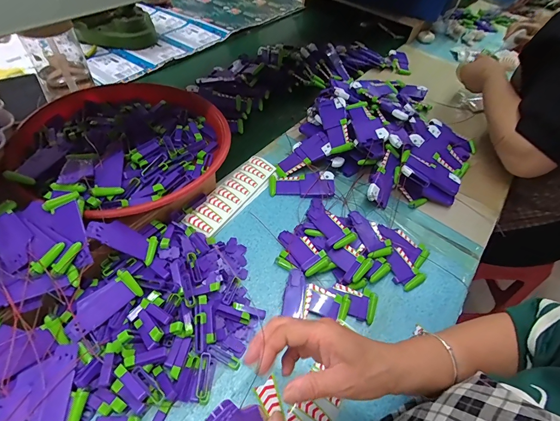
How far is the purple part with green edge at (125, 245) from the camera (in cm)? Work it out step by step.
Edge pixels: (89, 222), (155, 254)
Physical span: about 9.5 cm
Apparent span = sqrt((155 - 89)^2 + (254 - 222)^2) = 73 px
Focal length: about 310 px
Depth = focal length * physical span / apparent span = 310 * 9.5 / 73 = 40.3 cm
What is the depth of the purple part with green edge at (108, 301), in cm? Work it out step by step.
Edge pixels: (65, 331), (135, 280)
Physical span: about 10.7 cm
Apparent span = sqrt((135 - 65)^2 + (331 - 280)^2) = 87 px
Depth = focal length * physical span / apparent span = 310 * 10.7 / 87 = 38.1 cm
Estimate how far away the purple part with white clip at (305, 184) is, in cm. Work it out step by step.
Edge pixels: (269, 184), (334, 184)
Physical span: about 12.0 cm
Apparent span = 334 - 269 = 65 px
Depth = focal length * physical span / apparent span = 310 * 12.0 / 65 = 57.2 cm
